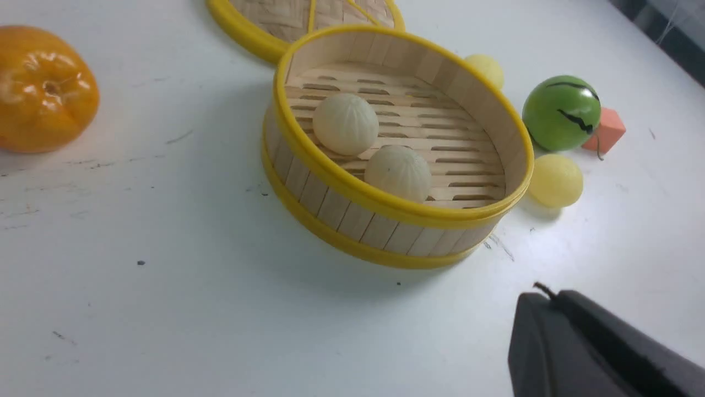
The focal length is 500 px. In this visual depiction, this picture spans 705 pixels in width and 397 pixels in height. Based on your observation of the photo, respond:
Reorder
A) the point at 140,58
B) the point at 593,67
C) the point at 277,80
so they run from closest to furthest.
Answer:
1. the point at 277,80
2. the point at 140,58
3. the point at 593,67

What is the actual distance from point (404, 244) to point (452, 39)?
381 mm

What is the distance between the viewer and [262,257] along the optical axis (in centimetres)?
34.8

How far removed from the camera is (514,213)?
1.528ft

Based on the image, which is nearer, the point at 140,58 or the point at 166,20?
the point at 140,58

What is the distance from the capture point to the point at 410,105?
470 mm

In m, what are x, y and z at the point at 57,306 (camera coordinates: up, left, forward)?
(-0.058, 0.170, 0.284)

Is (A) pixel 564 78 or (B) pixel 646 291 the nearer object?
(B) pixel 646 291

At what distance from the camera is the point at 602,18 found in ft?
2.860

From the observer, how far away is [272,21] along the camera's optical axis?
19.41 inches

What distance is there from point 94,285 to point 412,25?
48.8cm

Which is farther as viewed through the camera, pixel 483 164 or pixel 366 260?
pixel 483 164

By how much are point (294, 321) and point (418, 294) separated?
0.099 metres

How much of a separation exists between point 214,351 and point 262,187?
13.6cm

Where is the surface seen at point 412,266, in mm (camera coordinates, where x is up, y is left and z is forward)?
(-47, -44, 381)

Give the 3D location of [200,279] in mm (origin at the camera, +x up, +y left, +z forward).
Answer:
(-48, 101, 323)

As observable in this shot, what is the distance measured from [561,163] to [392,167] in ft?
0.669

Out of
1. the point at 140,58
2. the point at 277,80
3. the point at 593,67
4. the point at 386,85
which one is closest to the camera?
the point at 277,80

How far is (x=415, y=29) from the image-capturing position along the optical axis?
0.627m

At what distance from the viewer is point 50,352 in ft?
0.881

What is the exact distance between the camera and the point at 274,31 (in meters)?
0.488

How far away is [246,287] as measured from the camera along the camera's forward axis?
33.0cm

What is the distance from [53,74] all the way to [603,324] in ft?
1.092
